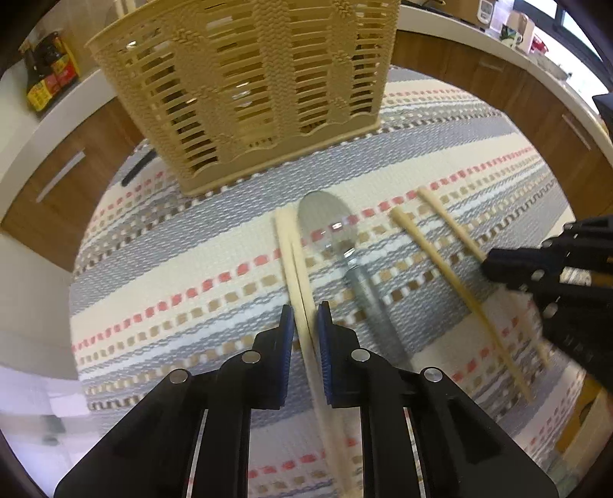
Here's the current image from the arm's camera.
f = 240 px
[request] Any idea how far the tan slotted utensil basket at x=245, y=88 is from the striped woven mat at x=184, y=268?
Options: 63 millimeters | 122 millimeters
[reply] 122 millimeters
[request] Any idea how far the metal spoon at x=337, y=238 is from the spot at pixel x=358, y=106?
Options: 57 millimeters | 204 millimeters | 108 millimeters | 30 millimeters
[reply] 108 millimeters
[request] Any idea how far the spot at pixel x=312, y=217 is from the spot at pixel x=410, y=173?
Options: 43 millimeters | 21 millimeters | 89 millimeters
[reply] 89 millimeters
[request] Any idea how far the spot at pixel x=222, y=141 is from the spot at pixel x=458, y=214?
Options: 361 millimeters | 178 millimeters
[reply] 178 millimeters
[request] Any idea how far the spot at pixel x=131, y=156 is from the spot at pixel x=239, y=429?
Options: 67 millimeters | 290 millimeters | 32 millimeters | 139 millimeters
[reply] 290 millimeters
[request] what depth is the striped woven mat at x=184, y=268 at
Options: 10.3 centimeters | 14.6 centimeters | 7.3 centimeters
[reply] 14.6 centimeters
